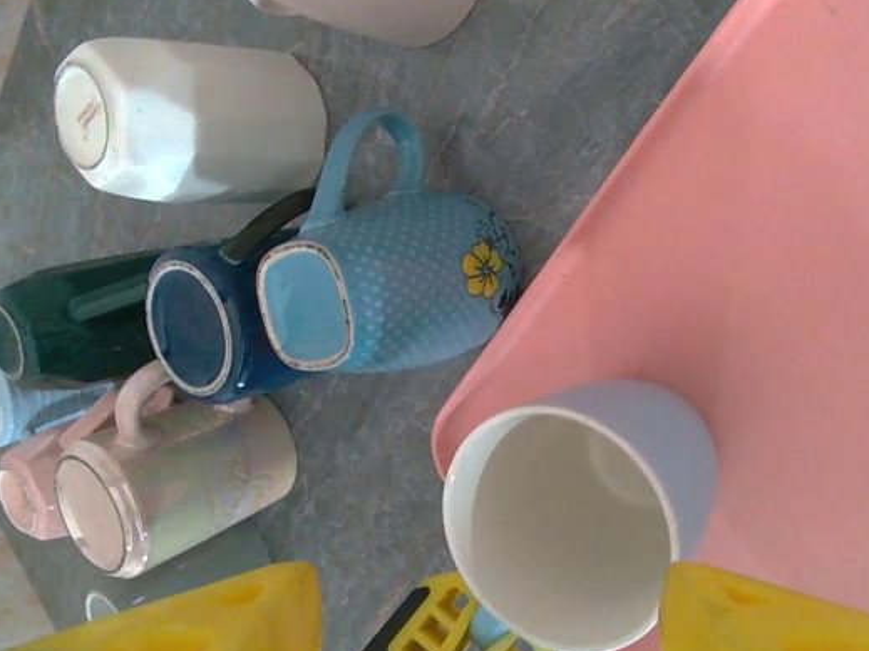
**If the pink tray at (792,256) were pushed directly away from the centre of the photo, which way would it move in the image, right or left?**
right

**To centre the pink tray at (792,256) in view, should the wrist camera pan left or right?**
right

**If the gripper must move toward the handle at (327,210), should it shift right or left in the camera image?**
left

